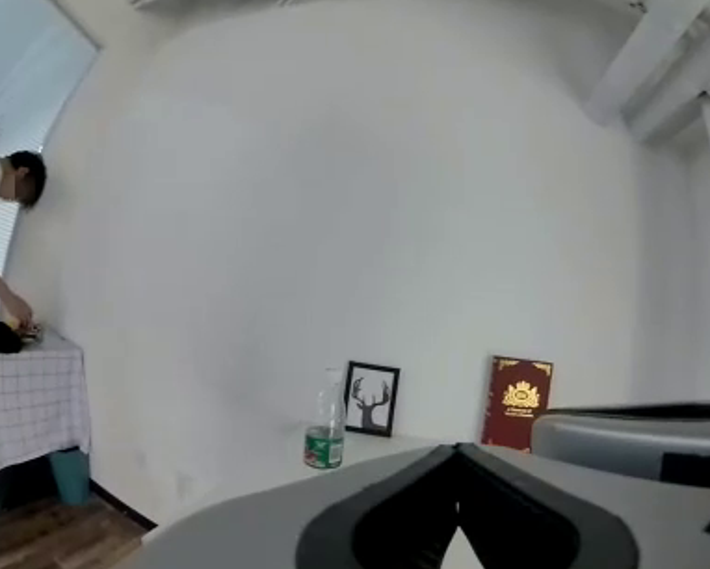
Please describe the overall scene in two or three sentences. The scene is an indoor room with a large, bare, pale wall and a wooden floor visible at the lower left. Several objects stand on a white surface near the wall, and part of a dark gripper appears at the bottom of the view. At the left, a dark-haired person is partly visible beside a table covered with a checked cloth.
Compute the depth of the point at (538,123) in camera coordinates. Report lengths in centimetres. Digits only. 78.1
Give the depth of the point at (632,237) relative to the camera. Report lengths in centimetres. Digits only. 63.1
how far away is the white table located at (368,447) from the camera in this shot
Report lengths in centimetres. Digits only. 66.3
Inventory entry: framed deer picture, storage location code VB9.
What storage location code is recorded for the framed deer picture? VB9
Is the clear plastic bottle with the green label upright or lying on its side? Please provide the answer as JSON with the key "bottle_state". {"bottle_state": "upright"}
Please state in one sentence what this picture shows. The picture shows a white surface against a plain wall, holding a clear bottle, a framed deer picture and a dark red book, with a dark gripper in the foreground and a person partly visible at the left edge.
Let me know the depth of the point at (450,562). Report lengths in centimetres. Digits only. 26.2
